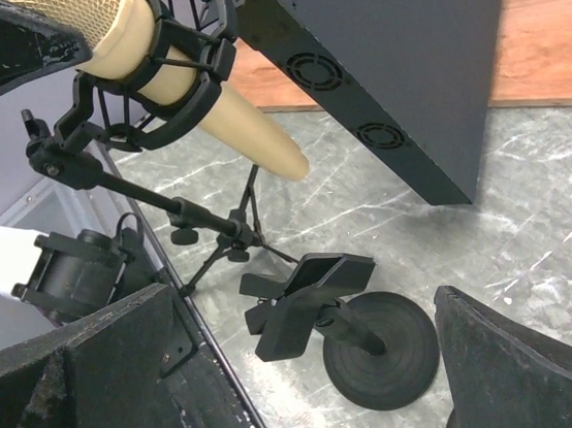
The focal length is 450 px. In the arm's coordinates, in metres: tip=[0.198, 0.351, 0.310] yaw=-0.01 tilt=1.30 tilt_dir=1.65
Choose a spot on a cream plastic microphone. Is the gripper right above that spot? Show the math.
Cream plastic microphone: at (110, 15)
Going straight down, the gripper lands at: (419, 381)
Offset right in the image ≈ -0.068 m
Offset up in the image ≈ 0.112 m
Image right, in the arm's axes = (cos(yaw), sin(yaw)) = (cos(-0.01), sin(-0.01)) = (1.000, -0.010)
Image up, in the arm's axes = (-sin(yaw), cos(yaw)) = (0.010, 1.000)
Move = offset right × image right + offset up × image up = -0.068 × (1.000, -0.010) + 0.112 × (0.010, 1.000) = (-0.067, 0.113) m
Goal = tip + move = (0.198, 0.351) + (-0.067, 0.113) = (0.131, 0.464) m
Distance to move = √((-0.067)² + 0.113²) = 0.131 m
Lined up (within 0.02 m)? 0.131 ≥ 0.02, so no
